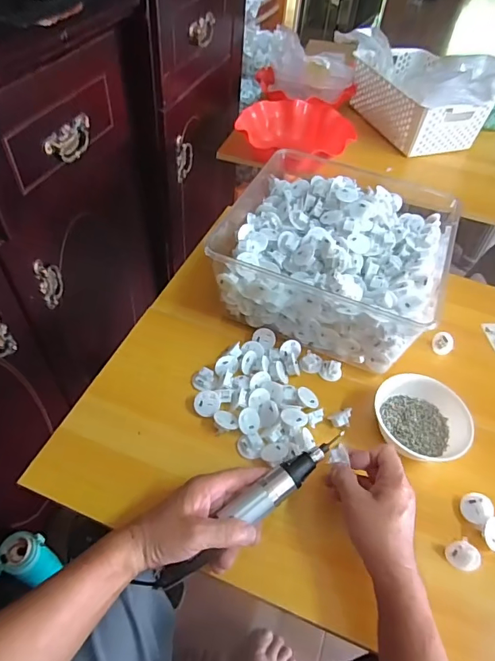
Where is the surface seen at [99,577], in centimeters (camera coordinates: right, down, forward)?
(-12.8, 21.3, 38.5)

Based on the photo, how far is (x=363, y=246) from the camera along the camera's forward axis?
2.034 feet

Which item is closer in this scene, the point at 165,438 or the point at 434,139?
the point at 165,438

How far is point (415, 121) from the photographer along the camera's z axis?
0.863m

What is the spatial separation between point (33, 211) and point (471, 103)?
802mm

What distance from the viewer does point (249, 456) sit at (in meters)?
0.540

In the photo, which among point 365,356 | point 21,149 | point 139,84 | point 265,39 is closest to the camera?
point 21,149

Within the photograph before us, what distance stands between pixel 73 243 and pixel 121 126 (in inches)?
7.59

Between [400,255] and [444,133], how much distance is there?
419 millimetres

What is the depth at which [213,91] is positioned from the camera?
92.8cm

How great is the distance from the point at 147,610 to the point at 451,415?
1.390 ft

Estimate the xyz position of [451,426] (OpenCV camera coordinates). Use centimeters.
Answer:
(25.6, 12.0, 56.0)

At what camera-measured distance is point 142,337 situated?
631 millimetres

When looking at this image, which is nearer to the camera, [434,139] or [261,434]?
[261,434]

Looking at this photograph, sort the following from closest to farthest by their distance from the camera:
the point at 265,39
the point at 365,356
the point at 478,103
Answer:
the point at 365,356, the point at 478,103, the point at 265,39

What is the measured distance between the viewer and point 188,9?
687mm

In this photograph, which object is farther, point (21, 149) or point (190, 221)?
point (190, 221)

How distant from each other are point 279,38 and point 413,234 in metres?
0.609

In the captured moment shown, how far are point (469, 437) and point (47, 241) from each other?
61.1 centimetres

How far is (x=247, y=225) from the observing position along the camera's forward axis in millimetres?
633

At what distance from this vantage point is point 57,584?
37.3 cm

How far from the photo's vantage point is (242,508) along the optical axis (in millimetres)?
442

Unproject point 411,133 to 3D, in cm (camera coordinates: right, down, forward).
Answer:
(32.5, -39.1, 88.4)
